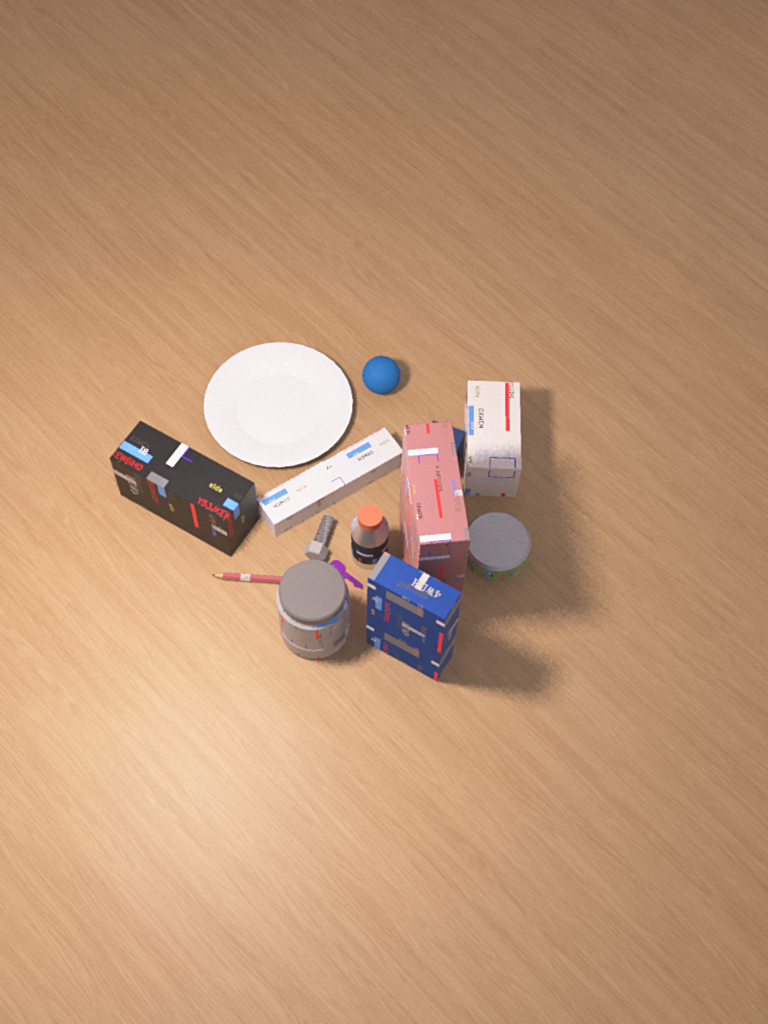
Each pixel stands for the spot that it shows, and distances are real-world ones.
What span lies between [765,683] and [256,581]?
2.084 ft

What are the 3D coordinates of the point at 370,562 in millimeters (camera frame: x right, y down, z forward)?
(-17, 63, 1705)

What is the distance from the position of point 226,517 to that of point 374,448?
0.232 metres

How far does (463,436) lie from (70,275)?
62.2cm

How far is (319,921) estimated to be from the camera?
1.515 meters

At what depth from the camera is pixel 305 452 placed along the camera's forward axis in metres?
1.788

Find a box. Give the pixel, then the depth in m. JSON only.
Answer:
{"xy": [433, 504], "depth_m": 1.522}

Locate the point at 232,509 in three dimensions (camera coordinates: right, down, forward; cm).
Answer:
(-18.3, -0.3, 165.4)

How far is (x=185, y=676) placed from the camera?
165.1 centimetres

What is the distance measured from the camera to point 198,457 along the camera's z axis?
5.538 feet

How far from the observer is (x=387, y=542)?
169.1cm

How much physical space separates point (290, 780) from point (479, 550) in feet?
1.198

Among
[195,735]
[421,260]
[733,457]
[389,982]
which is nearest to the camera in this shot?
[389,982]

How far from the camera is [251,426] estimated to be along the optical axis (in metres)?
1.818

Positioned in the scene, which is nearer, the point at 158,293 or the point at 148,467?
the point at 148,467

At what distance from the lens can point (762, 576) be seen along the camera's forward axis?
5.672ft

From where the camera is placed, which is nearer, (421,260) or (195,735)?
(195,735)

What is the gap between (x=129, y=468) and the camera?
167.9 centimetres
